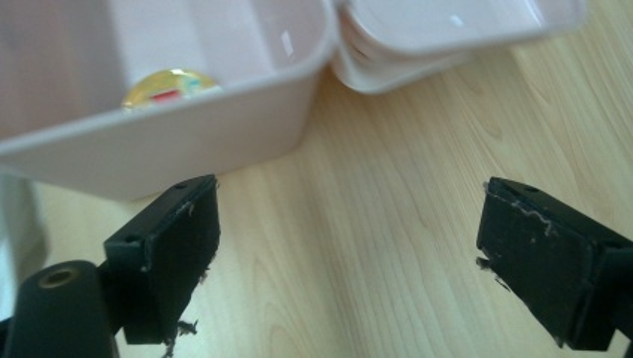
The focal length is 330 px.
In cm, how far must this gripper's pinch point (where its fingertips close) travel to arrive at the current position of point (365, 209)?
13.9

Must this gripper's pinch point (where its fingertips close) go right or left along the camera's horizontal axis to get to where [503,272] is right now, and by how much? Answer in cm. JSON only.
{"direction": "right", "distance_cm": 4.1}

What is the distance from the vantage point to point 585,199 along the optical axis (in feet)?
0.897

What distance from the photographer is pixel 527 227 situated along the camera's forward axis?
76 mm

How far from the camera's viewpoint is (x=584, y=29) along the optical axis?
313 mm

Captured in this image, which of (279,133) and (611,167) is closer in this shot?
(279,133)

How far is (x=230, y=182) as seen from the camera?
0.239 metres

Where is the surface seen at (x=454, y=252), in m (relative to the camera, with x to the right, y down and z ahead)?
(0.107, 0.057, 0.249)

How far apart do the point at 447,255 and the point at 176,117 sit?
213mm

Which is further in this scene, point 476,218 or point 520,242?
point 476,218

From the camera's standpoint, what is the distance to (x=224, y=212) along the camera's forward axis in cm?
23.4

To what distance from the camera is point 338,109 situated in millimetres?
262

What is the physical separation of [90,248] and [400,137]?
24.1cm

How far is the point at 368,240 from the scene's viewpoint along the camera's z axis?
24.2 cm

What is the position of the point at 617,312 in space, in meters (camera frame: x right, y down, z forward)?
(0.058, 0.026, 0.062)

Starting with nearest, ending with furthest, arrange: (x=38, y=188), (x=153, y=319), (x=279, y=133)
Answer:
1. (x=153, y=319)
2. (x=279, y=133)
3. (x=38, y=188)

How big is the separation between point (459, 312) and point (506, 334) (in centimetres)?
4.0

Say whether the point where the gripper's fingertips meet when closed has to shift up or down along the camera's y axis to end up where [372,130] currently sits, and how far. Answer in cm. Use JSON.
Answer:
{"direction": "up", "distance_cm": 4.5}

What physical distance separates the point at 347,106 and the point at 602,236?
0.215m

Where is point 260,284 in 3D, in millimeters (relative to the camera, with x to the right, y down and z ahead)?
(-39, 74, 227)

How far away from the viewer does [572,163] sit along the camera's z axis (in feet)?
0.916

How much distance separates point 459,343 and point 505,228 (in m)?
0.194

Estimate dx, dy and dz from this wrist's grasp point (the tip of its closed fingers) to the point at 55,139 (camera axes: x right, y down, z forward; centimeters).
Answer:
(-10.5, -2.1, 0.6)

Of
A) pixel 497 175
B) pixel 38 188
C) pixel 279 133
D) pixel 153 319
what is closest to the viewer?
pixel 153 319

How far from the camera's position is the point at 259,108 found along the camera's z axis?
0.144 metres

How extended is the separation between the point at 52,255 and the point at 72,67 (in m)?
0.136

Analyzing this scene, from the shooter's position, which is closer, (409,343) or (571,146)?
(409,343)
